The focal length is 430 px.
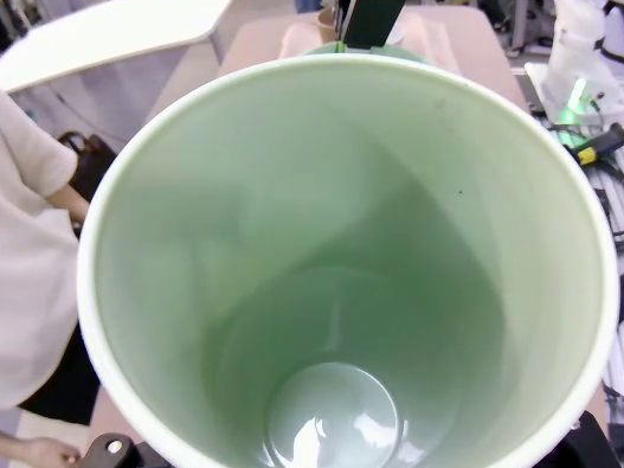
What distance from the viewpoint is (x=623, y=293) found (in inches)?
22.07

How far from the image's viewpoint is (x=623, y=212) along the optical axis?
0.66m

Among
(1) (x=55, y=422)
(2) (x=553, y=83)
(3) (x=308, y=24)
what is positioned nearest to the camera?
(2) (x=553, y=83)

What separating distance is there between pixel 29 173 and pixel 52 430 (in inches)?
47.58

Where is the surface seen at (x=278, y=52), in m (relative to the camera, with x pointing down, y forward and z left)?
(-0.389, 0.870, 0.071)

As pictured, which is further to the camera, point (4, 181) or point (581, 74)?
point (581, 74)

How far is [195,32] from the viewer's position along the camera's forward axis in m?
1.10

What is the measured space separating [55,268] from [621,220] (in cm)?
98.2

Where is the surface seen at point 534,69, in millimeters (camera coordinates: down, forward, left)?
(-412, 929, -560)

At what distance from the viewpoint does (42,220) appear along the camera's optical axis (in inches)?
23.47

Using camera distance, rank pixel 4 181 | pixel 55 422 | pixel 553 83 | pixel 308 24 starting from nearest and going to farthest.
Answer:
pixel 4 181, pixel 553 83, pixel 308 24, pixel 55 422

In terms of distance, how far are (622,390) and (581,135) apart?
1.812ft

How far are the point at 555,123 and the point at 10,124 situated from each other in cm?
104.3

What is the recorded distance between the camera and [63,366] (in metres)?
0.62

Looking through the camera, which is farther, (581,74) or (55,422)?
(55,422)

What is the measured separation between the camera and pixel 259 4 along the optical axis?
3243 mm

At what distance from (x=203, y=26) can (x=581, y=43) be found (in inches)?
38.71

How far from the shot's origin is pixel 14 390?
0.53 meters

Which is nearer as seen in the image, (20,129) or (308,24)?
(20,129)

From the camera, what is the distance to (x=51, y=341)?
1.912 ft

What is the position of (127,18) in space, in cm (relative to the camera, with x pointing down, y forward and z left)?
(-76.9, 131.2, 66.3)

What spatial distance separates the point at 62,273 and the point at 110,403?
10.25 inches

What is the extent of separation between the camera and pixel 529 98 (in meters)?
0.87
